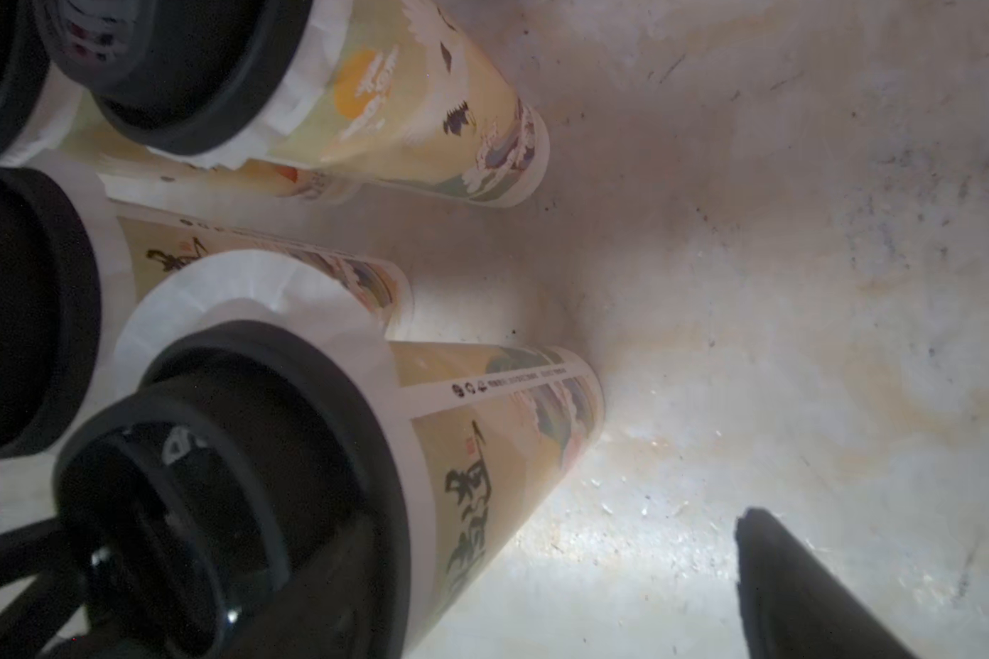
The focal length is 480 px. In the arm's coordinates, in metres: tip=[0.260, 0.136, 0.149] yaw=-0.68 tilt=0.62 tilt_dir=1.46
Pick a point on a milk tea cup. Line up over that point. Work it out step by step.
Milk tea cup: pixel (501, 470)
Where the gripper would land: (664, 410)
Error right in the image ≈ -0.026 m
Error up in the image ≈ 0.006 m, ignoring height (the point only appears below the landing spot because of the viewpoint)
Image right, in the arm's axes = (cos(yaw), sin(yaw)) = (cos(-0.68), sin(-0.68)) = (0.778, -0.629)
Image up, in the arm's axes = (-sin(yaw), cos(yaw)) = (0.629, 0.778)
Move = error right · image right + error up · image up = -0.026 · (0.778, -0.629) + 0.006 · (0.629, 0.778) = (-0.016, 0.021) m
Goal = tip + move = (0.260, 0.136) + (-0.016, 0.021) = (0.244, 0.157) m
Distance to move = √((-0.016)² + 0.021²) = 0.026 m
Lined up to begin with (within 0.02 m)? 0.026 ≥ 0.02, so no
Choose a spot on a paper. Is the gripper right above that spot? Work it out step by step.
Paper: pixel (250, 300)
Where the gripper would land: (664, 410)
Error right in the image ≈ -0.065 m
Error up in the image ≈ 0.047 m
Image right, in the arm's axes = (cos(yaw), sin(yaw)) = (cos(-0.68), sin(-0.68)) = (0.778, -0.629)
Image up, in the arm's axes = (-sin(yaw), cos(yaw)) = (0.629, 0.778)
Move = error right · image right + error up · image up = -0.065 · (0.778, -0.629) + 0.047 · (0.629, 0.778) = (-0.021, 0.077) m
Goal = tip + move = (0.260, 0.136) + (-0.021, 0.077) = (0.239, 0.213) m
Distance to move = √((-0.021)² + 0.077²) = 0.080 m
Lined up (within 0.02 m)? 0.080 ≥ 0.02, so no
